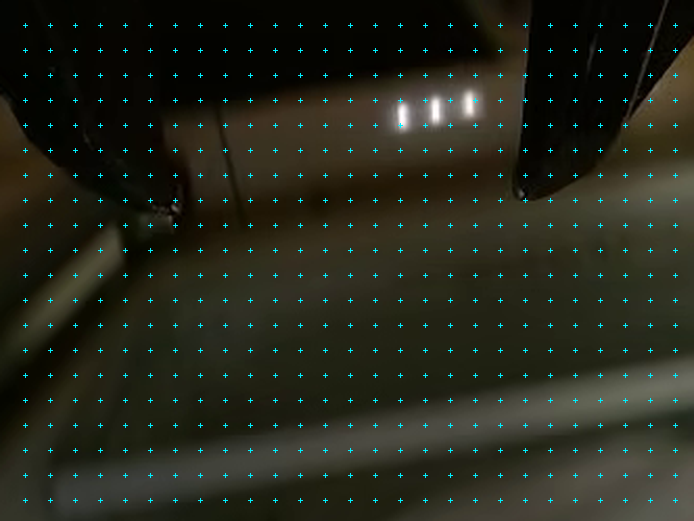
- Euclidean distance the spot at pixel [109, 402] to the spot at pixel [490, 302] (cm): 18.1
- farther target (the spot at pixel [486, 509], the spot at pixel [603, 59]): spot at pixel [486, 509]
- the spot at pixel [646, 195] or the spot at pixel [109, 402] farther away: spot at pixel [646, 195]
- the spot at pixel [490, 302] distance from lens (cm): 40.6
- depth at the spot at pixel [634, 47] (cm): 7.6
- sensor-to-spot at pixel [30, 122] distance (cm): 8.9
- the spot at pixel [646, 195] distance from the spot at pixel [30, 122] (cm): 42.3
